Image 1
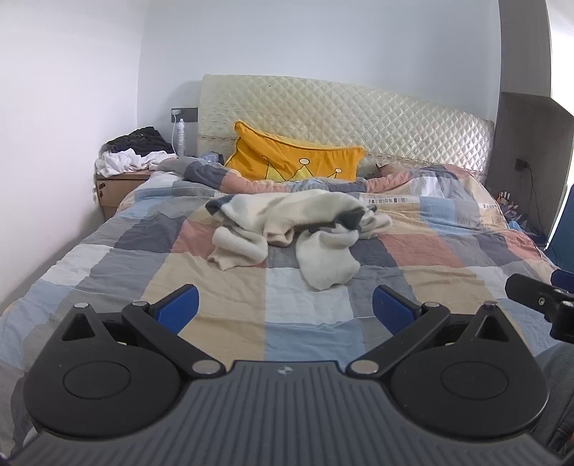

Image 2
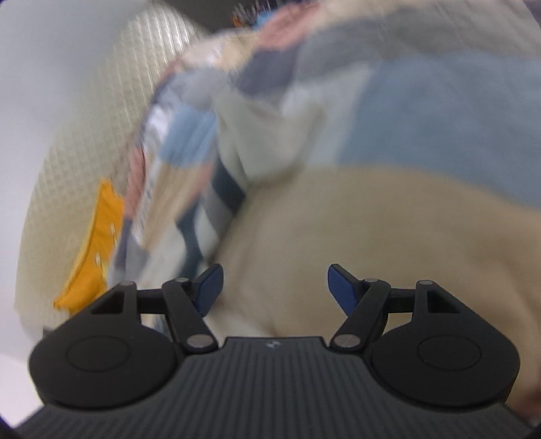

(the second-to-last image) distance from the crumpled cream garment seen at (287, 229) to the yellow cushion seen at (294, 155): 64.5 centimeters.
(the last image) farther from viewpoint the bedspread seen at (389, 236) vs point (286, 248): Point (286, 248).
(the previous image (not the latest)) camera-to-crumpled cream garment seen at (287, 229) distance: 72.4 centimeters.
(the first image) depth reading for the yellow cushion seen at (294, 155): 126.7 centimeters.
